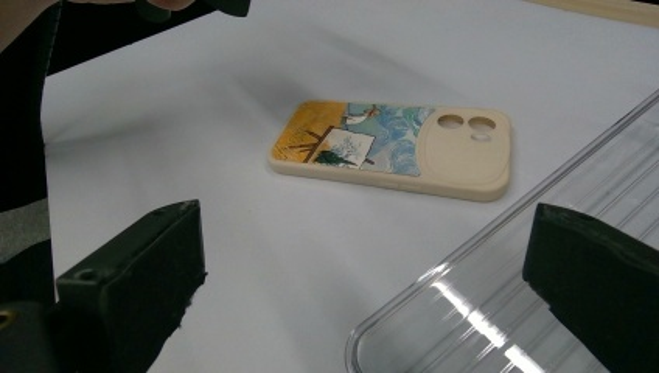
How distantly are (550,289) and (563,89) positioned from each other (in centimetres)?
25.3

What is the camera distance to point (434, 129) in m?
0.24

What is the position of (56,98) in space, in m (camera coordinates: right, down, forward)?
(-0.352, -0.113, 0.434)

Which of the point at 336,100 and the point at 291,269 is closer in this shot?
the point at 291,269

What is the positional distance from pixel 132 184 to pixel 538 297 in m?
0.30

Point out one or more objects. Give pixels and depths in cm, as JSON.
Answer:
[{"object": "case", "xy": [397, 146], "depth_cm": 23.6}]

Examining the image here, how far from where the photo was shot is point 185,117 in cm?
34.0

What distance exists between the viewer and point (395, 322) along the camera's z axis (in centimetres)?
17.1

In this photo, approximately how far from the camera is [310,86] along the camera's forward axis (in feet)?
1.09

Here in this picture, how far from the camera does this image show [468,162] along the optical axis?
21.6 cm

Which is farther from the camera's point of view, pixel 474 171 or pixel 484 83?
pixel 484 83

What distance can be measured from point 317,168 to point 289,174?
28 mm

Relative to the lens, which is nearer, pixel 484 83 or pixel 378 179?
pixel 378 179

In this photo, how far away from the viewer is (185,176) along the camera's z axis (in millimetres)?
279

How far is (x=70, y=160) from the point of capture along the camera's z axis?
329 millimetres

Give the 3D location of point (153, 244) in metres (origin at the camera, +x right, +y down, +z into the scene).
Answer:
(-0.036, 0.012, 0.070)

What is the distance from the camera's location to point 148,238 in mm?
71

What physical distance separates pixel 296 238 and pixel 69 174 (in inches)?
9.68
